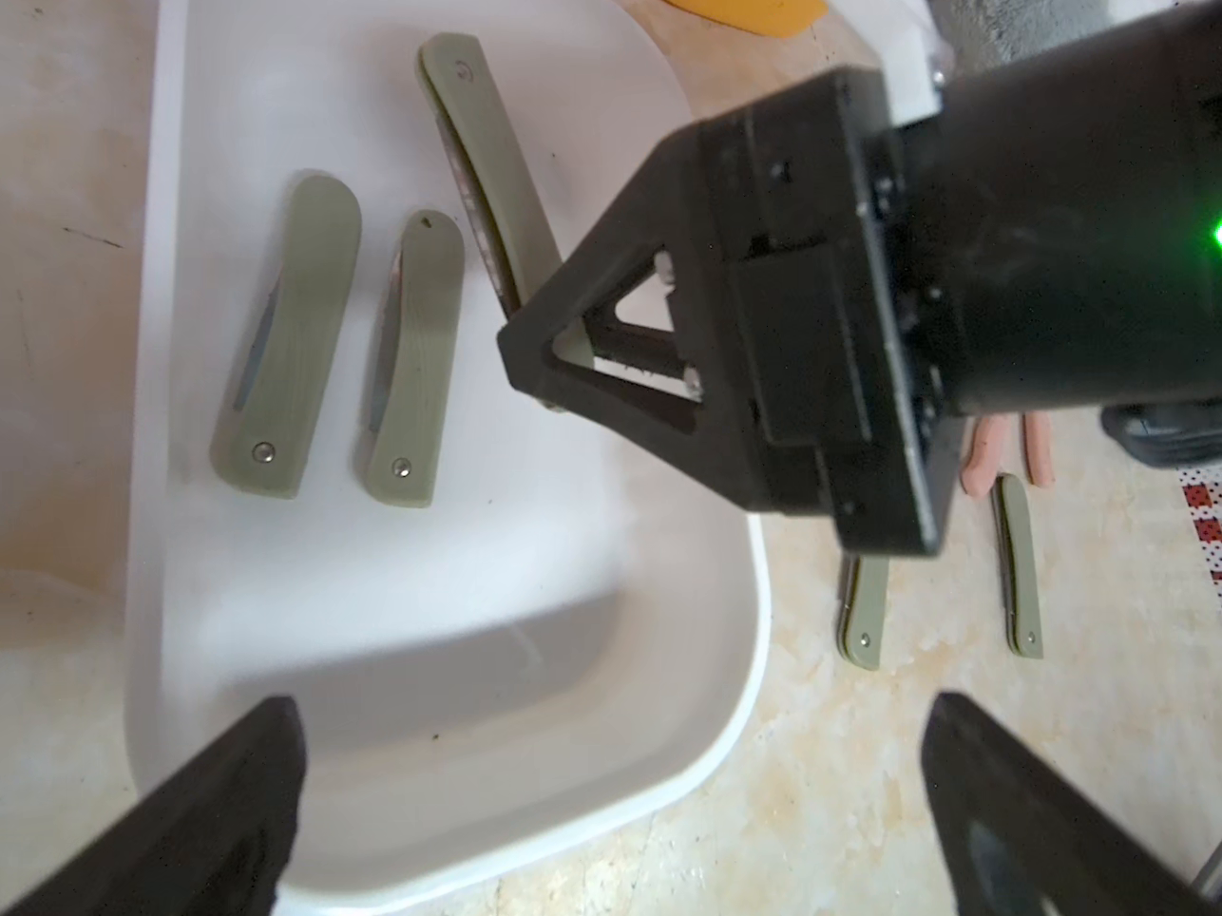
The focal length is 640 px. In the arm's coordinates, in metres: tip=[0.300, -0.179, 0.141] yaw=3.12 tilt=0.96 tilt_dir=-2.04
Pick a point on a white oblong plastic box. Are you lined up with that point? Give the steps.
White oblong plastic box: at (440, 592)
Spot straight below the gripper: (388, 674)
Error right in the picture ≈ 0.014 m
Error up in the picture ≈ 0.022 m
Picture right, in the arm's axes = (cos(yaw), sin(yaw)) = (cos(3.12), sin(3.12)) = (-1.000, 0.022)
Picture up, in the arm's axes = (-sin(yaw), cos(yaw)) = (-0.022, -1.000)
Move = error right · picture right + error up · picture up = 0.014 · (-1.000, 0.022) + 0.022 · (-0.022, -1.000) = (-0.014, -0.022) m
Target = tip + move = (0.300, -0.179) + (-0.014, -0.022) = (0.286, -0.201) m
Length of the move = √((-0.014)² + (-0.022)²) = 0.026 m
Lined up (within 0.02 m)? 0.026 ≥ 0.02, so no
